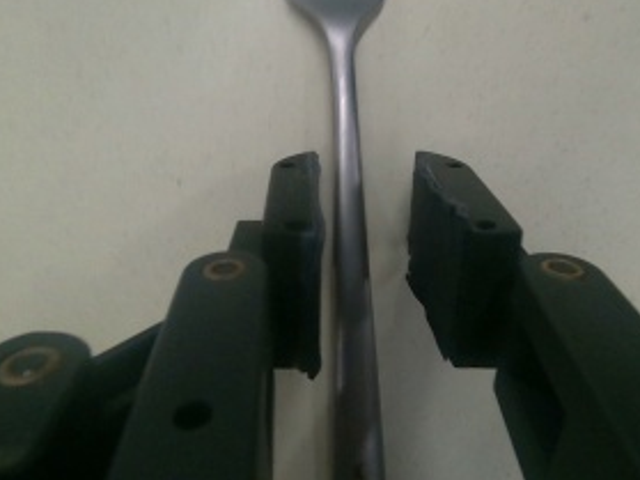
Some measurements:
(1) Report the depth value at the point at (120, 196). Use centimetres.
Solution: Depth: 10.9 centimetres.
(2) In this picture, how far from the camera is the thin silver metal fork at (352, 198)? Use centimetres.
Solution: Roughly 10.9 centimetres.
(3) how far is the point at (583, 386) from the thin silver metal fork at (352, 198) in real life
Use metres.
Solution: My estimate is 0.063 metres.
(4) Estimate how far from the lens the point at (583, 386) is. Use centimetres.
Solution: It's 5.6 centimetres away.
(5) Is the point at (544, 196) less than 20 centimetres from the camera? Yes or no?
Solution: Yes.
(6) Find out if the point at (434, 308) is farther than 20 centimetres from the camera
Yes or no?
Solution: No.
